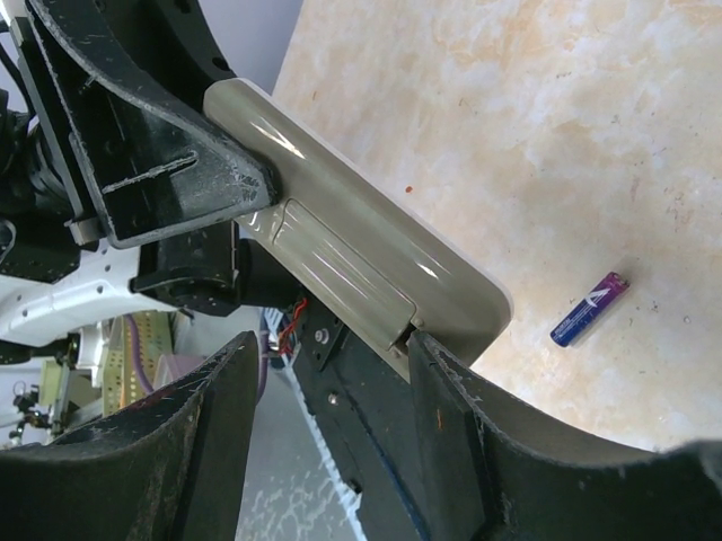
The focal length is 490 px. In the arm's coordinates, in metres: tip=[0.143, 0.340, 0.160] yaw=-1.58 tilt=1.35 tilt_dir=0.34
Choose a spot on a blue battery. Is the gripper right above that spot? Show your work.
Blue battery: pixel (612, 286)
Going straight down, the gripper lands at: (601, 368)
Gap right in the picture ≈ 0.017 m
Gap up in the picture ≈ 0.035 m
Picture right, in the arm's axes = (cos(yaw), sin(yaw)) = (cos(-1.58), sin(-1.58)) = (-0.009, -1.000)
Picture up, in the arm's axes = (-sin(yaw), cos(yaw)) = (1.000, -0.009)
Move = gap right · picture right + gap up · picture up = 0.017 · (-0.009, -1.000) + 0.035 · (1.000, -0.009) = (0.035, -0.017) m
Target = tip + move = (0.143, 0.340) + (0.035, -0.017) = (0.178, 0.323) m
Length of the move = √(0.035² + (-0.017)²) = 0.039 m
Lined up (within 0.02 m)? 0.039 ≥ 0.02, so no
